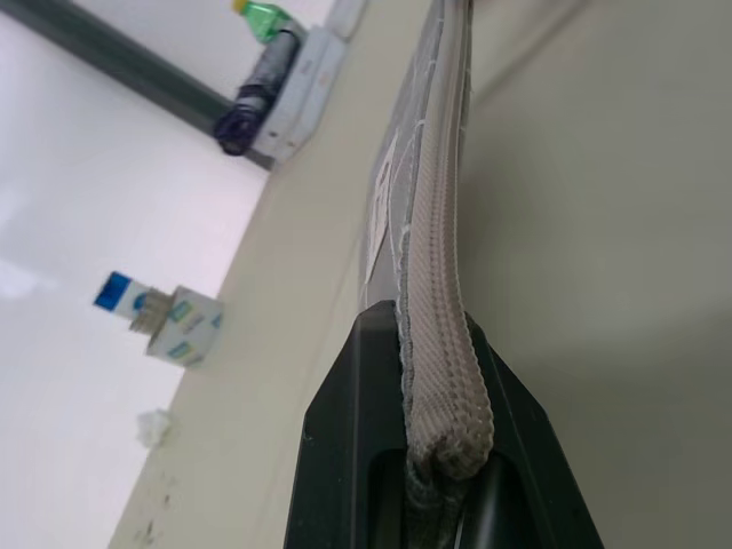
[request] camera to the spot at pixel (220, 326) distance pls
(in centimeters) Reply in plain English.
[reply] The spot at pixel (220, 326) lies at roughly 54cm from the camera.
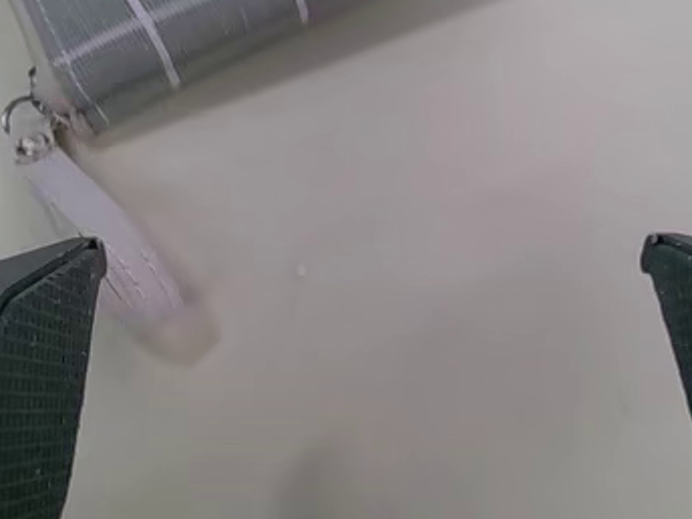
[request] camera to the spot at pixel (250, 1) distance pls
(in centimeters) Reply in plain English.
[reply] The spot at pixel (250, 1) lies at roughly 18cm from the camera.
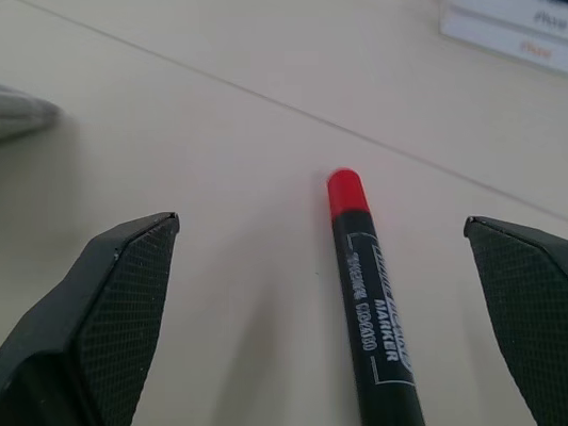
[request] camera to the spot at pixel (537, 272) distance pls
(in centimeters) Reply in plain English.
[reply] The spot at pixel (537, 272) lies at roughly 7cm from the camera.
